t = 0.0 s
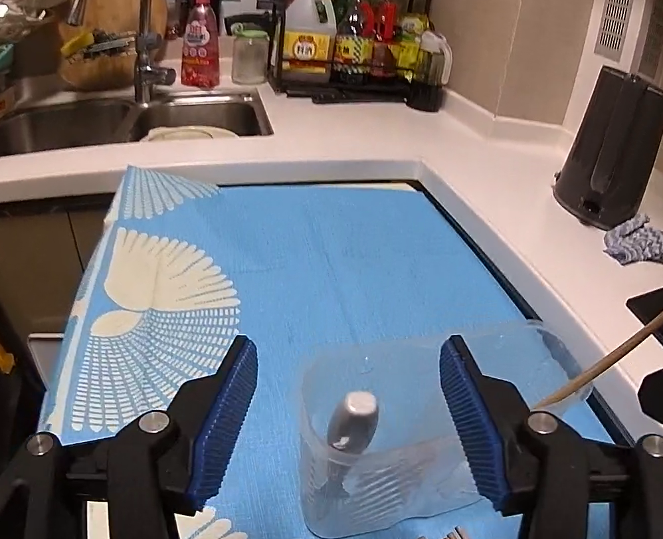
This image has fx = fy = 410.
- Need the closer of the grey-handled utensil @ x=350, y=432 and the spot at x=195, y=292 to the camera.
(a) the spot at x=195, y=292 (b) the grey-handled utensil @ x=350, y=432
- b
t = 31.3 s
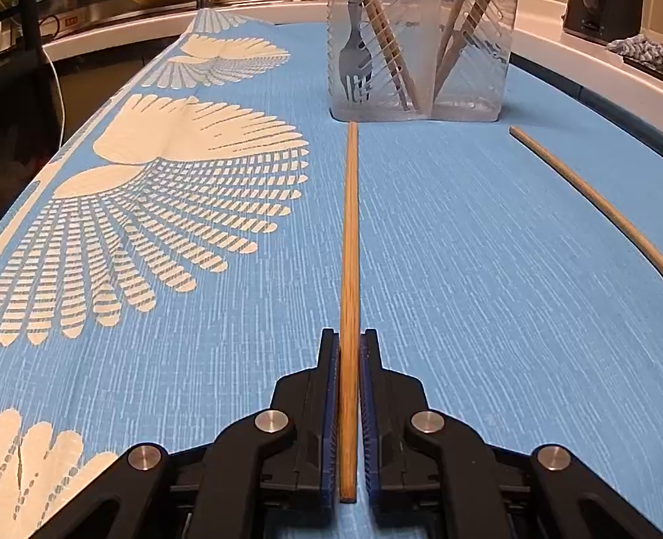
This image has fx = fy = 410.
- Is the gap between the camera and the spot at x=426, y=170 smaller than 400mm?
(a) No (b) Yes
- b
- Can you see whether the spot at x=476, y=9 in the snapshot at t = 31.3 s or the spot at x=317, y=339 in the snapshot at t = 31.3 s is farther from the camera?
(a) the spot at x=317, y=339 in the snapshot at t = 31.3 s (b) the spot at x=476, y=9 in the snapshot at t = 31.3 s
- b
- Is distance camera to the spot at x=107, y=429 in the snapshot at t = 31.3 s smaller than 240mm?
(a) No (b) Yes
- b
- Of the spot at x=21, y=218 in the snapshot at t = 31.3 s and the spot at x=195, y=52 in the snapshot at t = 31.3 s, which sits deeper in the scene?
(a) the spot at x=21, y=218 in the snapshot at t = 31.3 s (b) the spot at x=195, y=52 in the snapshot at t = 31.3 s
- b
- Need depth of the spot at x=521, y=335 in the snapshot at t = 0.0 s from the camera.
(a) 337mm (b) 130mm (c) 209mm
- c
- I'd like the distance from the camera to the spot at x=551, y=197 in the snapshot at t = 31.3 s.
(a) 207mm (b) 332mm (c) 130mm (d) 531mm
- a
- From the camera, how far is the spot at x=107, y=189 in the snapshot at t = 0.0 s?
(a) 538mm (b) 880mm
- a
